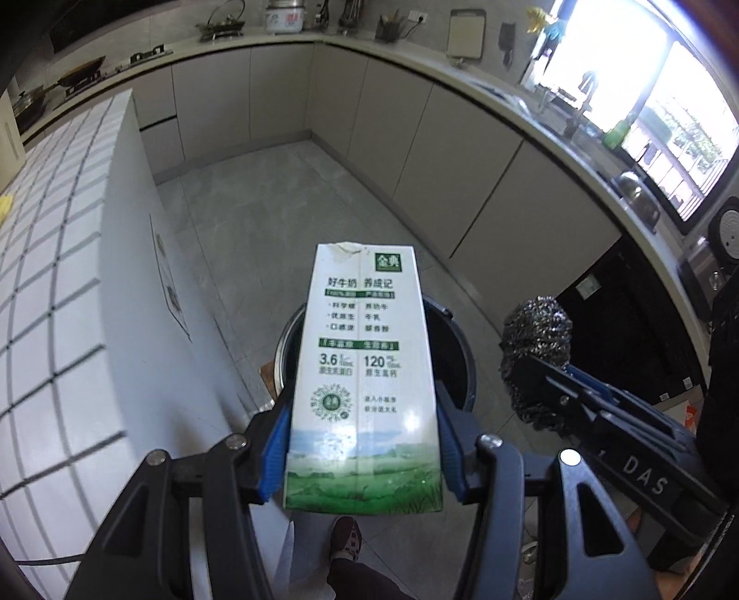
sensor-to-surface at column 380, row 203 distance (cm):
147.5
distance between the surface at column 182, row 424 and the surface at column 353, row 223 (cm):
133.8
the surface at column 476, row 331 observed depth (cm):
119.1
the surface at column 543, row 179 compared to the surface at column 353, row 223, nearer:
surface at column 543, row 179
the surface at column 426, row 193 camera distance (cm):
115.9
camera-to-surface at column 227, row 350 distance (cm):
91.8
